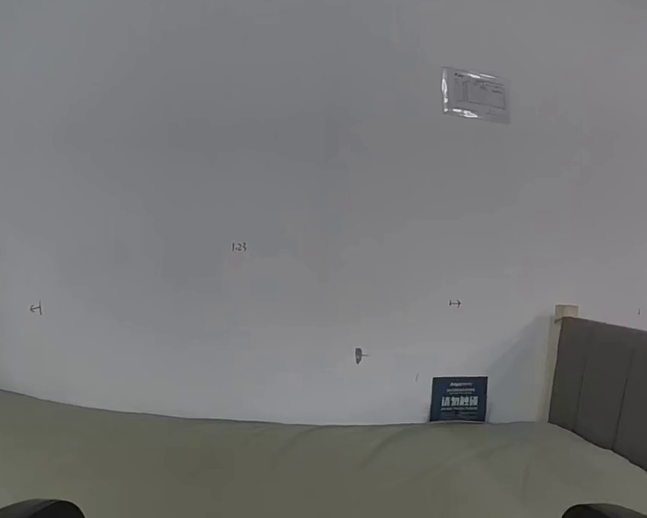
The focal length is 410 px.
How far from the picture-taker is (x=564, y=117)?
1174mm

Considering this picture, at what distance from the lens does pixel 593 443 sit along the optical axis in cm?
78.0

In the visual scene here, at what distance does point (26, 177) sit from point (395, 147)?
1125 mm

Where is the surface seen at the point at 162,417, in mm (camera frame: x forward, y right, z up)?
(986, -432, -414)

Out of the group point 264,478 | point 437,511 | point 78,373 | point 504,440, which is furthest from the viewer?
point 78,373

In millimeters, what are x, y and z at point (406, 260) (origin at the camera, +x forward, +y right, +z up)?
(1124, 230, -2)

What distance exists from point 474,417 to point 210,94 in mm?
1220

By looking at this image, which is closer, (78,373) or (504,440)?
(504,440)

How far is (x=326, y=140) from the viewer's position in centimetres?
112.2

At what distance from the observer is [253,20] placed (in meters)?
1.118

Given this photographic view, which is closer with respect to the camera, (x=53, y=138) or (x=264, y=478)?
(x=264, y=478)

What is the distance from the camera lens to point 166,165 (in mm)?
1088

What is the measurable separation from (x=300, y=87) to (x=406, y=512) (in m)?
1.076

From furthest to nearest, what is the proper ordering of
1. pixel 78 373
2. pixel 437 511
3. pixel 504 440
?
1. pixel 78 373
2. pixel 504 440
3. pixel 437 511

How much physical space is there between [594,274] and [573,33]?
0.880m

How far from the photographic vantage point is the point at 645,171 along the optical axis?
46.78 inches

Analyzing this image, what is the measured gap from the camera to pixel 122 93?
1.085 metres

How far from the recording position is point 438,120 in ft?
3.761

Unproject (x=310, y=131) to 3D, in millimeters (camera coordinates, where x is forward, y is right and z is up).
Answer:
(1119, -36, 357)

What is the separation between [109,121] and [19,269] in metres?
0.529

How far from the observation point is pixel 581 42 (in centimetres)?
119.0

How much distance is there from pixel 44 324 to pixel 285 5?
120.6 cm

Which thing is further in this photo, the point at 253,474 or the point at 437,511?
the point at 253,474
